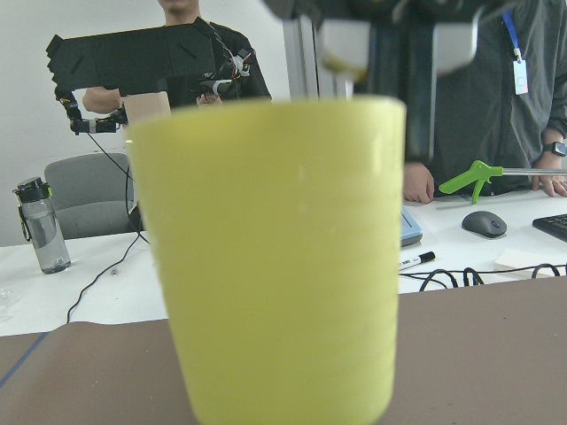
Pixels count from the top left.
Q1. Between the point at (79, 207) and the point at (449, 194), what's closest to the camera? Use a full sentence.
A1. The nearer to the camera, of the point at (79, 207) and the point at (449, 194), is the point at (449, 194).

Q2. camera to the point at (207, 141) distance pls
Use a full sentence.
A2. The distance from the camera to the point at (207, 141) is 12 centimeters.

Q3. dist the point at (449, 194) to the point at (79, 207)? Use a full sentence.
A3. In the real scene, the point at (449, 194) and the point at (79, 207) are separated by 181 centimeters, point to point.

Q4. The point at (322, 275) or the point at (39, 262), which one's closer? Use a full sentence.
A4. Of the point at (39, 262) and the point at (322, 275), the shallower in depth is the point at (322, 275).

